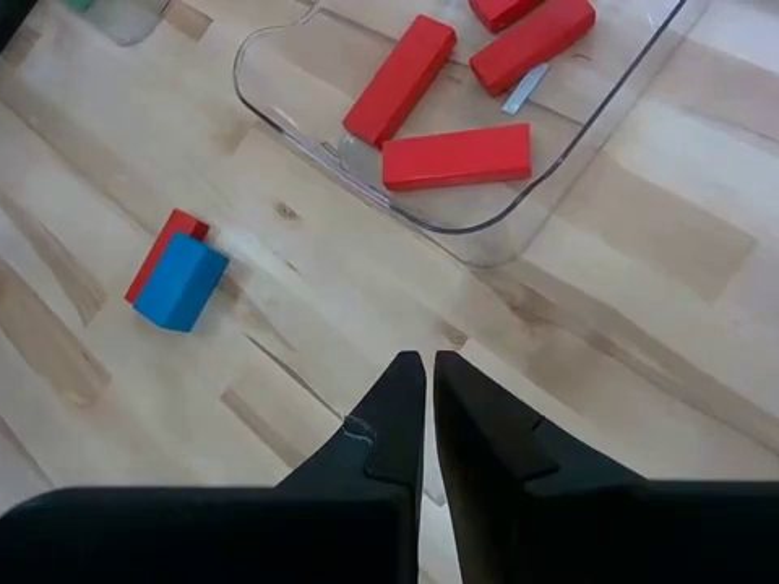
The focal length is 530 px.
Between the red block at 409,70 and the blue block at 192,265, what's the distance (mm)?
190 millimetres.
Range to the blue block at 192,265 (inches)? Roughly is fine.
14 inches.
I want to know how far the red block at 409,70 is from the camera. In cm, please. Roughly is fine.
34 centimetres.
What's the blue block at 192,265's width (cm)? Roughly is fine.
4 centimetres.
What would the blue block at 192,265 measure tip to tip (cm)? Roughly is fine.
6 centimetres.
